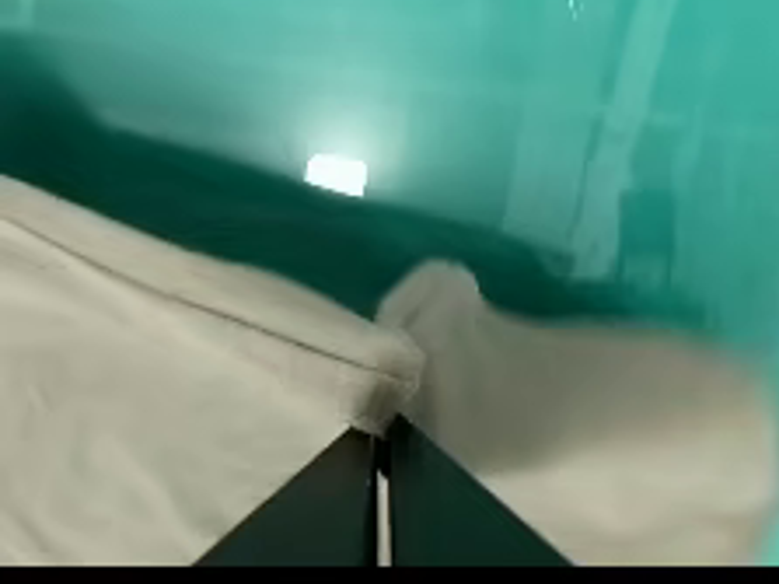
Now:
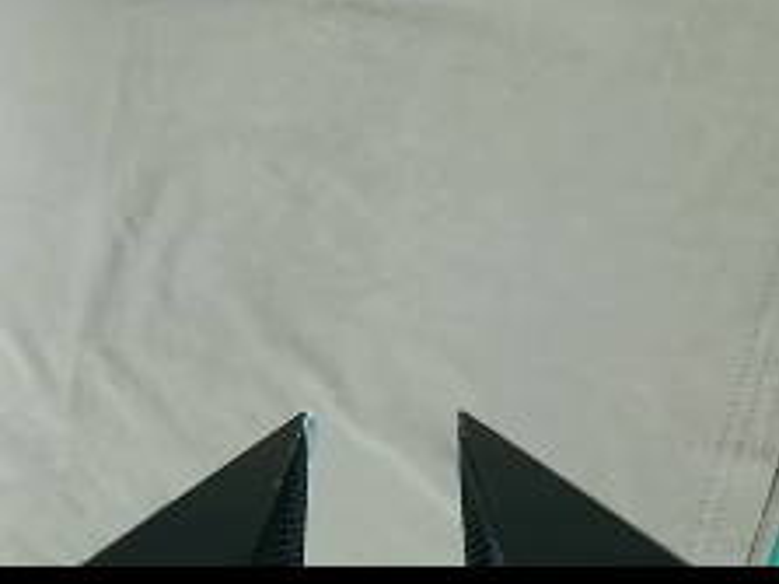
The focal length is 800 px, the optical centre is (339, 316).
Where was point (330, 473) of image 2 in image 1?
out of view
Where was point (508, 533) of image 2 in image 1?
on the gripper
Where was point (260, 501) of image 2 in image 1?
on the gripper
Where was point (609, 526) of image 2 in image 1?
on the gripper
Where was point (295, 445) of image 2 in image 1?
on the gripper
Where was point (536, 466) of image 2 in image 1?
on the gripper
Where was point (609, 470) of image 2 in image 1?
out of view
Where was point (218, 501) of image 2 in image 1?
on the gripper
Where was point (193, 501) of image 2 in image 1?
on the gripper
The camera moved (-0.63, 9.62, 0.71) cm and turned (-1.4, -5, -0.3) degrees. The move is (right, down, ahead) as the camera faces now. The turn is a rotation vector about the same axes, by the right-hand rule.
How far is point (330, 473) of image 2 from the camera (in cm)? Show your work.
Match in image 1: out of view, so can't triangulate
Depth ≈ 41.9 cm
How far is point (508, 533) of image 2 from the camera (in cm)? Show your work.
Match in image 1: it moves with the camera, so can't triangulate
Depth ≈ 12.5 cm
